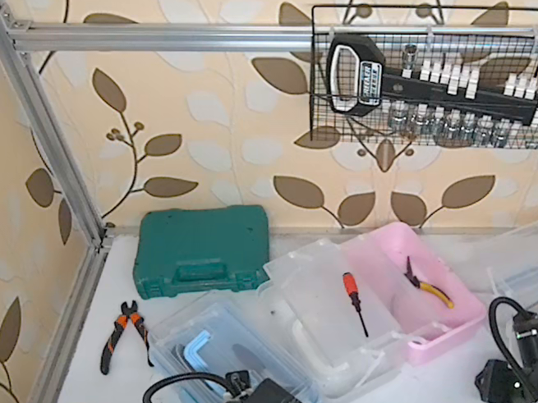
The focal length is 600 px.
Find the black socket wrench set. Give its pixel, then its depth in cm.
(428, 104), 88.2 cm
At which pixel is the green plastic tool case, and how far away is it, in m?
(183, 250), 1.158 m
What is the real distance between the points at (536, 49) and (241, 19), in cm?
45.6
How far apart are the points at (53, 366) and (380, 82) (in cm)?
75.3
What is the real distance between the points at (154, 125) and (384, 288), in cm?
50.3
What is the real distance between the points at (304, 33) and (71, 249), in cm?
63.3
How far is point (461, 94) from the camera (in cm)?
83.8
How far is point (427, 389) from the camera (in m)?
1.001
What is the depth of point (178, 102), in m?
1.040
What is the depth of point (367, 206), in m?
1.217
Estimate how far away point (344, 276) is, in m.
0.992
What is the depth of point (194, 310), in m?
0.969
